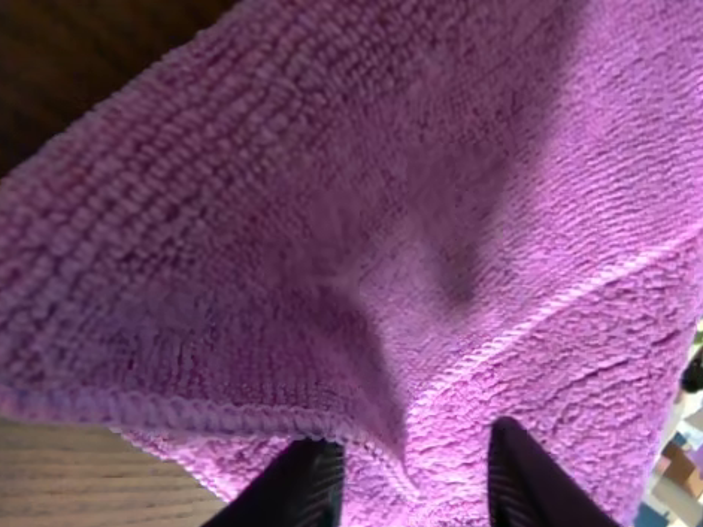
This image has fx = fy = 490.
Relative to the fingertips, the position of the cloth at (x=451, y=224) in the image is higher.
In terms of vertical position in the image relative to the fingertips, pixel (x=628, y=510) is further down.
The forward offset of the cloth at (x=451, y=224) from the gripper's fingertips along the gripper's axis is 1 in.
